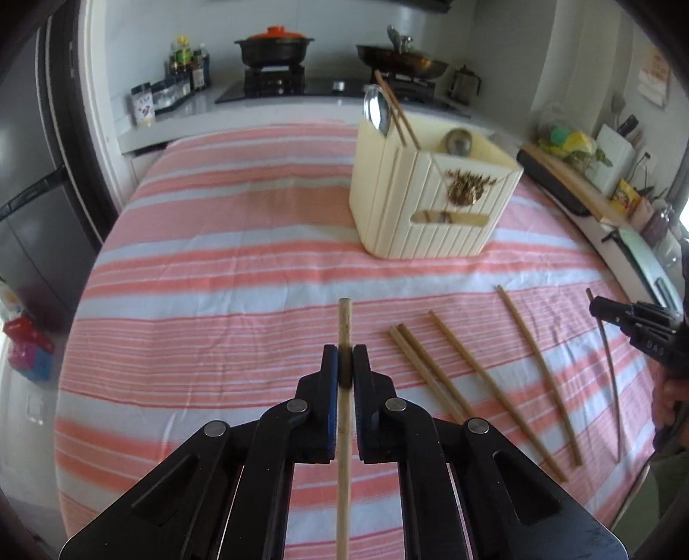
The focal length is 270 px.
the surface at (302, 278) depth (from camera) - 25 cm
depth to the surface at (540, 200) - 46 cm
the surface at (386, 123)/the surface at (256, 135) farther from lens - the surface at (256, 135)
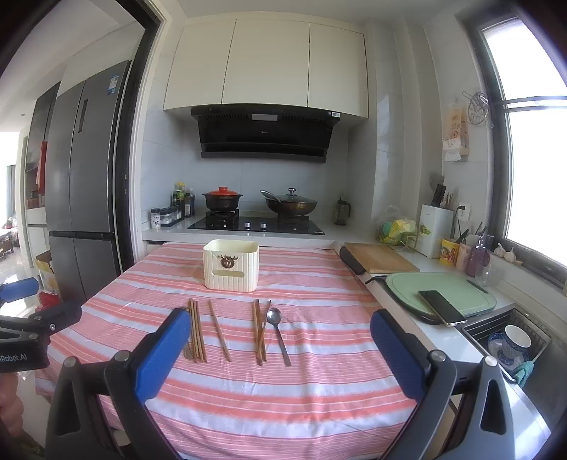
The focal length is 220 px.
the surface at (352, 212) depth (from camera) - 139 cm
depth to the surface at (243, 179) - 151 cm
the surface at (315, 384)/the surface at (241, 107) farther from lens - the surface at (241, 107)
